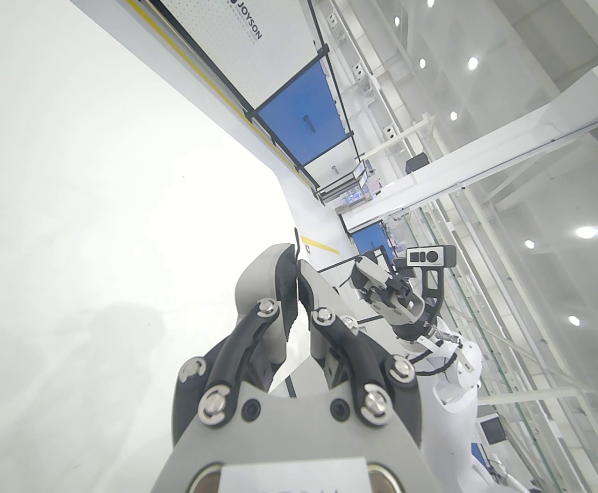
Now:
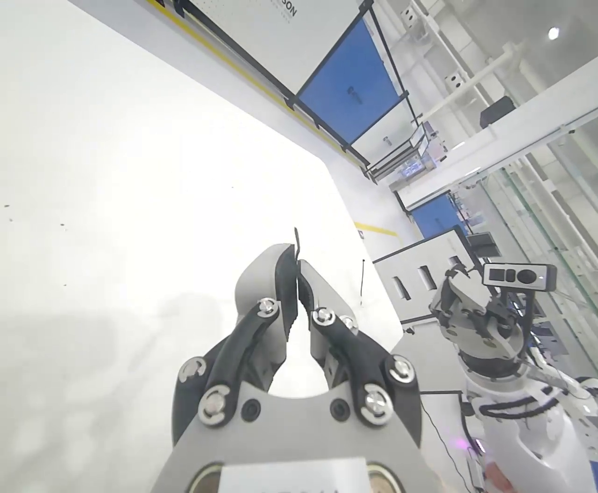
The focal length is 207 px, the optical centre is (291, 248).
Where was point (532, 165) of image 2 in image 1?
[439, 209]
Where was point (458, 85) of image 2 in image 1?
[391, 136]
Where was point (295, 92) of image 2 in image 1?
[254, 107]
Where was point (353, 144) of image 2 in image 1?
[305, 167]
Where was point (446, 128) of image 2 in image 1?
[382, 168]
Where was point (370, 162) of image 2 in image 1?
[319, 185]
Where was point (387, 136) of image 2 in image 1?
[335, 165]
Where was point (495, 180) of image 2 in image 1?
[415, 216]
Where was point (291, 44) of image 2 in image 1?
[256, 64]
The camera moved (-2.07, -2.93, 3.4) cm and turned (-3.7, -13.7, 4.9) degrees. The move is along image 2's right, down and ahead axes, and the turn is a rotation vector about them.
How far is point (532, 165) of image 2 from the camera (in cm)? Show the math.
In image 1: (439, 209)
Lens distortion: small
Corrected for the turn = (439, 209) rotated by (3.7, 13.7, -4.9) degrees = (529, 165)
Parallax in x = 529 - 532 = -3 px, too small to triangulate
Estimated depth: about 302.4 cm
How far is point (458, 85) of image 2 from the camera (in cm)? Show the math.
In image 1: (391, 136)
Lens distortion: small
Corrected for the turn = (391, 136) rotated by (3.7, 13.7, -4.9) degrees = (454, 85)
Parallax in x = 454 - 458 = -4 px, too small to triangulate
Estimated depth: about 301.0 cm
